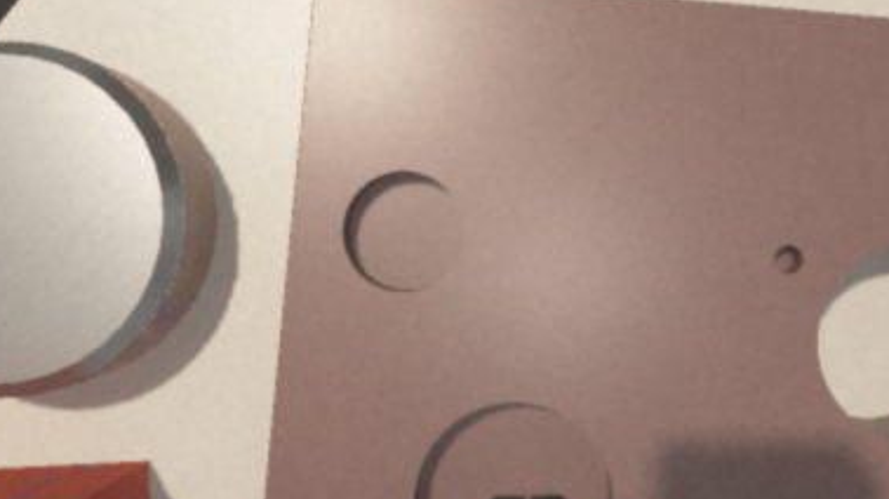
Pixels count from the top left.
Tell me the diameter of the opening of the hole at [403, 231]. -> Roughly 0.028 m
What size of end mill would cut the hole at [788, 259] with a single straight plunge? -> Roughly 0.007 m
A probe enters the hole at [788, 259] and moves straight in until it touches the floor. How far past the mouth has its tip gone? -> Roughly 0.009 m
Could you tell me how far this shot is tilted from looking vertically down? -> Roughly 4°
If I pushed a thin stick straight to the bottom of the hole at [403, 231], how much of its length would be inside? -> Roughly 0.010 m
